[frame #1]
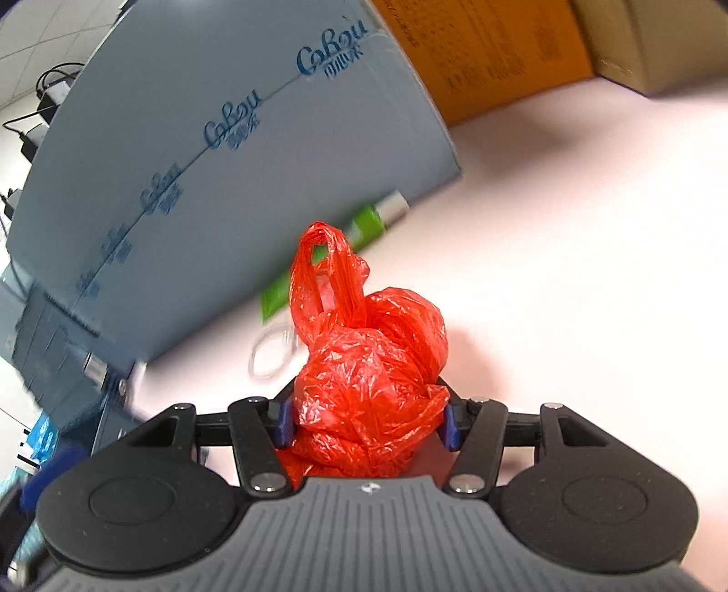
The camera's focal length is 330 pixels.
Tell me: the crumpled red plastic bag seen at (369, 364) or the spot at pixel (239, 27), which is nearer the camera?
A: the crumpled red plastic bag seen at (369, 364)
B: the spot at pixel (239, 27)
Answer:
A
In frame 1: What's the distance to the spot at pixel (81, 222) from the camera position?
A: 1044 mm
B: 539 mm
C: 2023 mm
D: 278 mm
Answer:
D
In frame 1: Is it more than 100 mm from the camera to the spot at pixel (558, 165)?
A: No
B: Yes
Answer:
B
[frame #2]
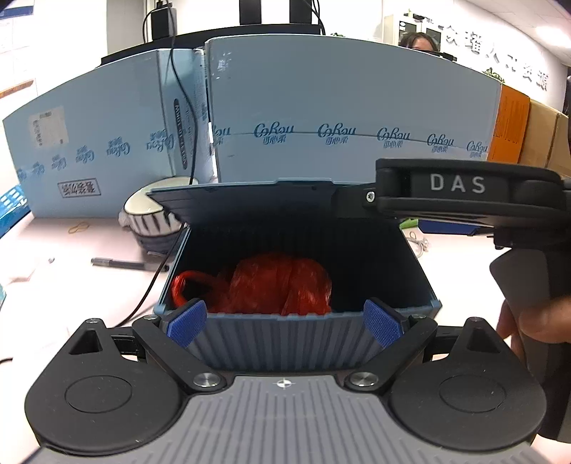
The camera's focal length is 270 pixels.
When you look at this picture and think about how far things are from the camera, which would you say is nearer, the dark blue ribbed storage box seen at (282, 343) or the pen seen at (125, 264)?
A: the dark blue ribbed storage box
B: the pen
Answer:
A
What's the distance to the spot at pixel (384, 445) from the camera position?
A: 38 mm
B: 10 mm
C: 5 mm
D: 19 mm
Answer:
A
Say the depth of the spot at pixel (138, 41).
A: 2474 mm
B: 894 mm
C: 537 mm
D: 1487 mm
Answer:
A
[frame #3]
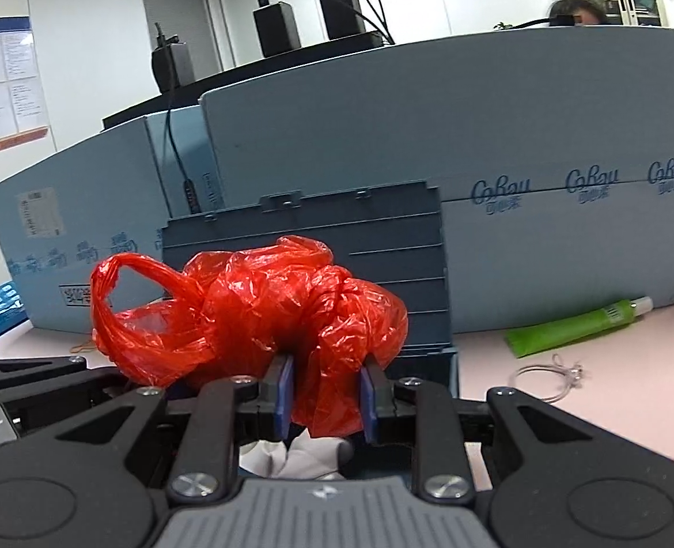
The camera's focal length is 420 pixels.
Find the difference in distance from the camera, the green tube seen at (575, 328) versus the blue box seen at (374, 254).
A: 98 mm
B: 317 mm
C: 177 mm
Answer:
A
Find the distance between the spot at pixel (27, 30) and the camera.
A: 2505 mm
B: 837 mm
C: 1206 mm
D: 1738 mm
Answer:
D
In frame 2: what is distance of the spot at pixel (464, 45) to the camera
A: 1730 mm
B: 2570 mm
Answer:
B
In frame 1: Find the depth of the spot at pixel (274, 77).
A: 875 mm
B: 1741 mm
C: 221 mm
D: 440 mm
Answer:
C
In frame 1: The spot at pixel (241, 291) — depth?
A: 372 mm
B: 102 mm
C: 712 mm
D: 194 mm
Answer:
A
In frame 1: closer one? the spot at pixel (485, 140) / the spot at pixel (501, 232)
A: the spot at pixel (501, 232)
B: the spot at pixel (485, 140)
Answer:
A
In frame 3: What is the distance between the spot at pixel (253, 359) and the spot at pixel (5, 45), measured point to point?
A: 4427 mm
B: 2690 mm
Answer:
B
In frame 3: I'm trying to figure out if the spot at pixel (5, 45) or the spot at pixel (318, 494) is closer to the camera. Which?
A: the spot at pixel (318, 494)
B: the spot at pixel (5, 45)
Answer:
A
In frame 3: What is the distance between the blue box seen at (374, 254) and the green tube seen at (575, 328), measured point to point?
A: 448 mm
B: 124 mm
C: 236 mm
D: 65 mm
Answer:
C
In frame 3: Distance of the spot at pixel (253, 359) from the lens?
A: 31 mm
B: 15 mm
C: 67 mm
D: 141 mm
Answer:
D
